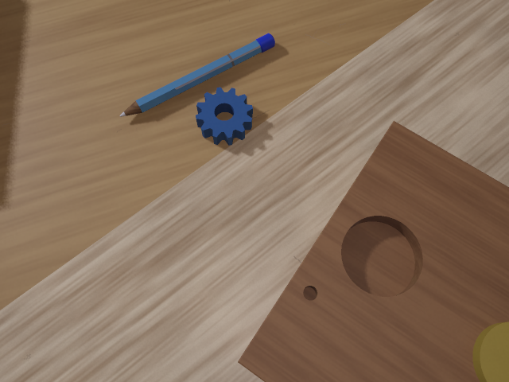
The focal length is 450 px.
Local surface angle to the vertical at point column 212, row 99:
90°
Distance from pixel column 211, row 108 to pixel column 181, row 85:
25 millimeters
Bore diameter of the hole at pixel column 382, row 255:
37 millimeters
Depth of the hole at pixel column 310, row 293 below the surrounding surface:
5 millimeters
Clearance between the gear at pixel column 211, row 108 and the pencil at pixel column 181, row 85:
11 millimeters
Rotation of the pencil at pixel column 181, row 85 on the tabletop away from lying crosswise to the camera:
32°
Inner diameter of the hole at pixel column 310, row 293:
6 millimeters
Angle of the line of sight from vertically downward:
20°
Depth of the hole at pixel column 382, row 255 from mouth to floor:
10 millimeters
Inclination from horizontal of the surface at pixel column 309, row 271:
0°
